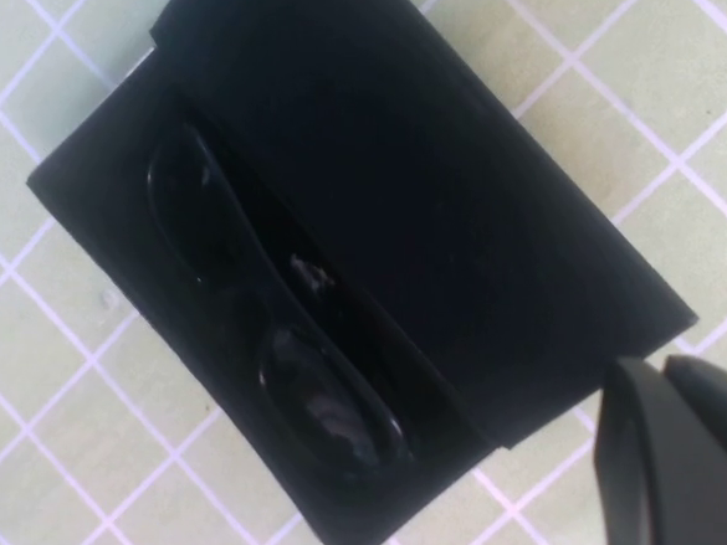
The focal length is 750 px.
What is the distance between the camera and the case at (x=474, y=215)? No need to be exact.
Around 9 inches
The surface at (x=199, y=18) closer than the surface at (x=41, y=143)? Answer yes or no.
Yes
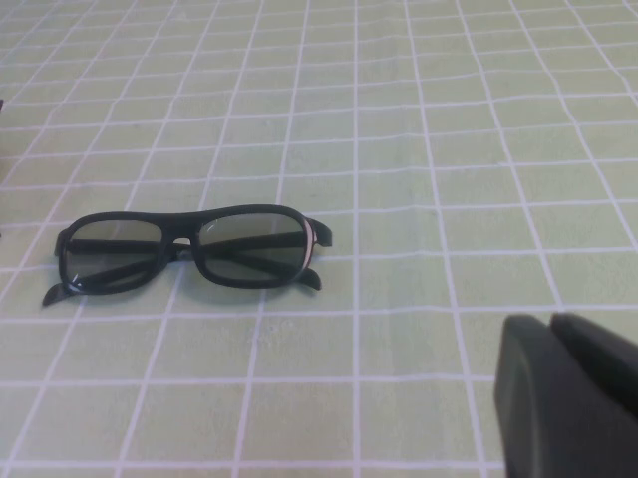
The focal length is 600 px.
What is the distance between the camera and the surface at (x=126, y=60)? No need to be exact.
Around 23 inches
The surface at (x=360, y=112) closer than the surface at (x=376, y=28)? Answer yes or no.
Yes
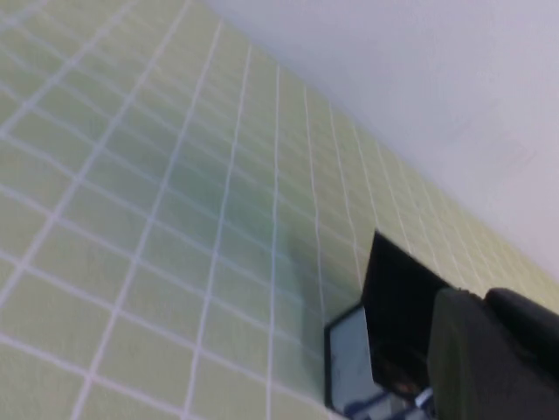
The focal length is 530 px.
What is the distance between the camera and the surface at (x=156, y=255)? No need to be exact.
Around 12 inches
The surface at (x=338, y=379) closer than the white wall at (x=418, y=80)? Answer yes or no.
Yes
